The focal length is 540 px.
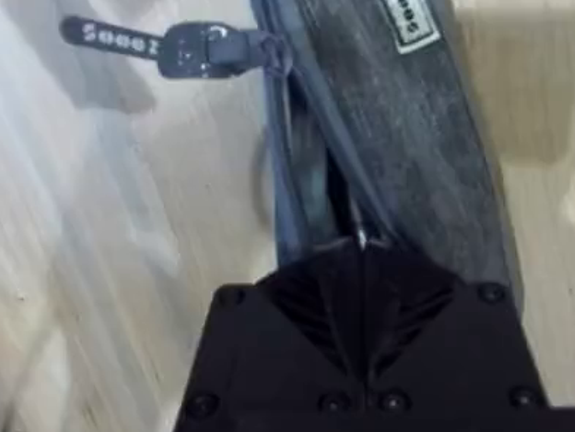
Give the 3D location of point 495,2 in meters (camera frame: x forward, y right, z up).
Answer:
(0.220, 0.089, 0.092)

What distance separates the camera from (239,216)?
0.294 meters

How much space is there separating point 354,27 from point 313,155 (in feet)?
0.151

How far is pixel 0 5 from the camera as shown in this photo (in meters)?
0.298

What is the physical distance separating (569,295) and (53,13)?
29.6 centimetres

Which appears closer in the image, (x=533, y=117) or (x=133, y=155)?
(x=533, y=117)

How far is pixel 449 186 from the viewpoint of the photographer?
0.686ft

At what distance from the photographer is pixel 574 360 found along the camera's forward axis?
25.9cm

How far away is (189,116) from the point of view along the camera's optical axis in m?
0.284

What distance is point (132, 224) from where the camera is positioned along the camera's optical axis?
31.8 centimetres

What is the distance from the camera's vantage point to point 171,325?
0.333 m

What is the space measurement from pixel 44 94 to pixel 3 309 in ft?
0.493

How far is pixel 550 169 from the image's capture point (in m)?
0.234

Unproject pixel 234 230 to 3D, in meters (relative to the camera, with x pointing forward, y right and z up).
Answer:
(0.298, -0.028, -0.008)

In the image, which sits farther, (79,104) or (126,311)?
(126,311)

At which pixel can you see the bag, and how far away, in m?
[388, 123], 0.184 m

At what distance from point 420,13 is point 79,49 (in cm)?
18.2

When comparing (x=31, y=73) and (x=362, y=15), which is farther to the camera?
(x=31, y=73)
